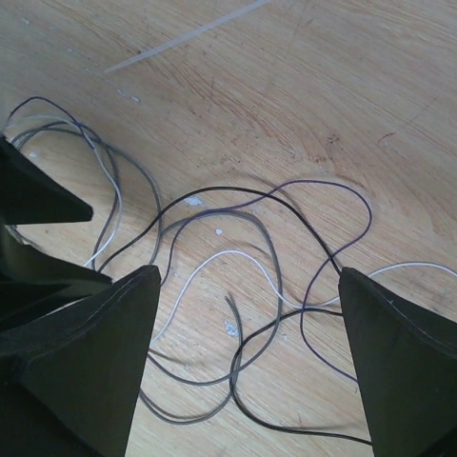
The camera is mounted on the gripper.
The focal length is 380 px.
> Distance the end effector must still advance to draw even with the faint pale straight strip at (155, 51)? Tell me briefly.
Around 25.0 centimetres forward.
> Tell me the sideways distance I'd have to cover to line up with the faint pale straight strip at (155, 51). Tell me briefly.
Approximately 8.7 centimetres to the left.
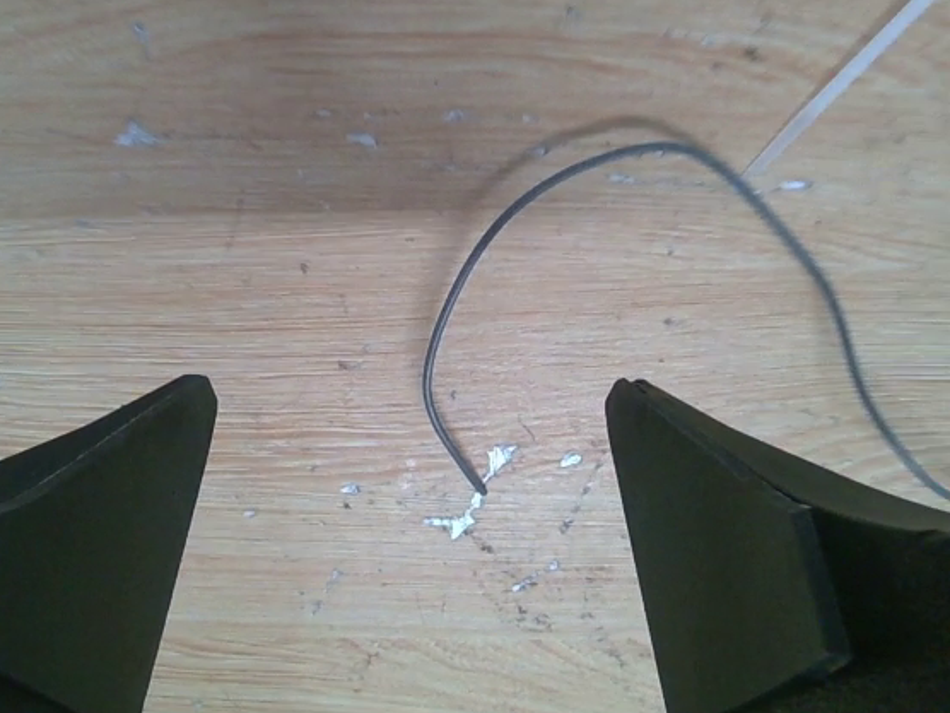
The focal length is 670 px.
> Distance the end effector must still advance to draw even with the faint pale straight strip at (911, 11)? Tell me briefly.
Around 10.6 centimetres forward.
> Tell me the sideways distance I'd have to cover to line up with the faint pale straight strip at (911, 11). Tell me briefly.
Approximately 15.1 centimetres to the right.
